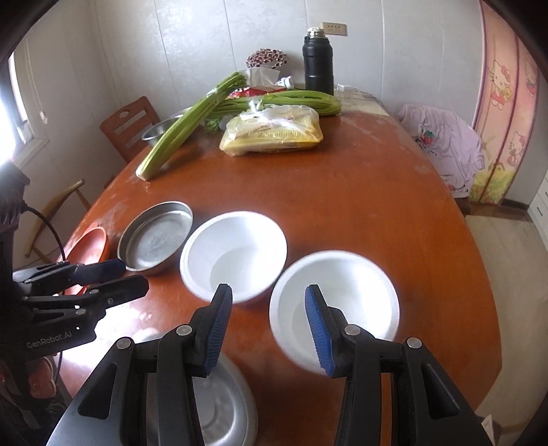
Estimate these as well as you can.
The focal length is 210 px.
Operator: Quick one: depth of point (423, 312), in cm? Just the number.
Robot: 18.3
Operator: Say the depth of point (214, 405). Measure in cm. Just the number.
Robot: 15.0
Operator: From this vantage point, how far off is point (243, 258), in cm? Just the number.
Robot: 25.3
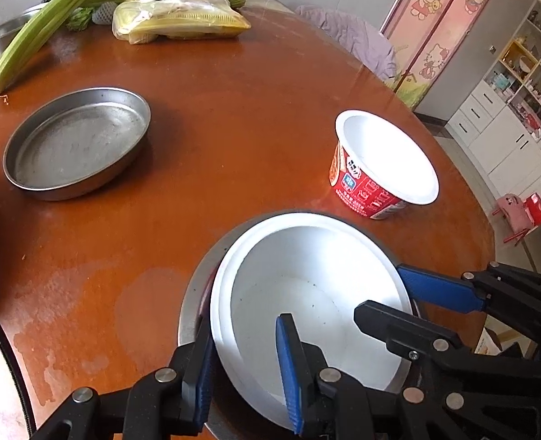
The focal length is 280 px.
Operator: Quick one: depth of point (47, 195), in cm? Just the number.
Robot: 14.8
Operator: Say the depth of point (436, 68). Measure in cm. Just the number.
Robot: 169.4
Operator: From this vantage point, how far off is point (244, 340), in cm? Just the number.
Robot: 12.7
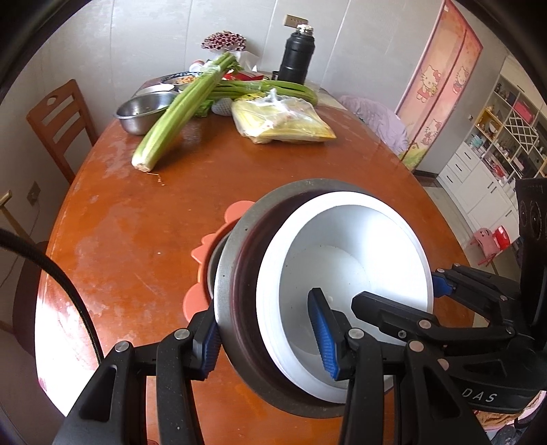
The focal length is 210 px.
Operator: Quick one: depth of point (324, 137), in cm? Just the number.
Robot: 41.9
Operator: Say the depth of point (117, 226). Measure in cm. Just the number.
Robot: 23.9
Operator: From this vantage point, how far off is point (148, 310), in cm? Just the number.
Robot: 19.2
